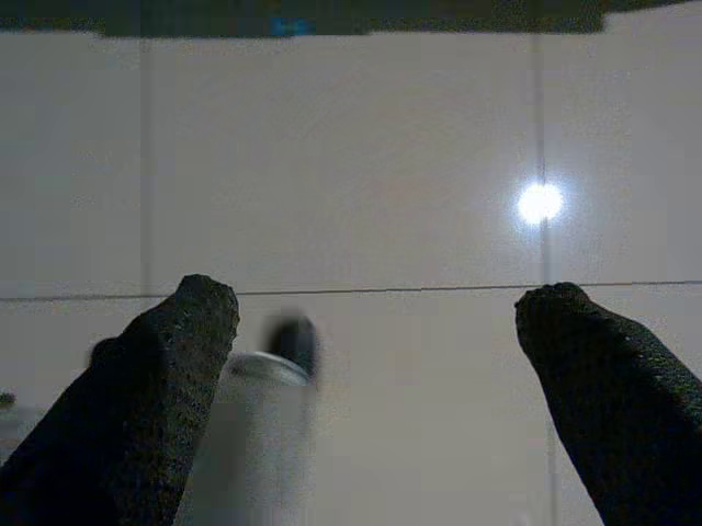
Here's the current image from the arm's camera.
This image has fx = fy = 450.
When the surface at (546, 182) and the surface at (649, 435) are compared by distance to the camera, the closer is the surface at (649, 435).
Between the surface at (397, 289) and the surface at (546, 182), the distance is 10.9 in.
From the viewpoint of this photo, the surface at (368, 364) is 23.9 in away.
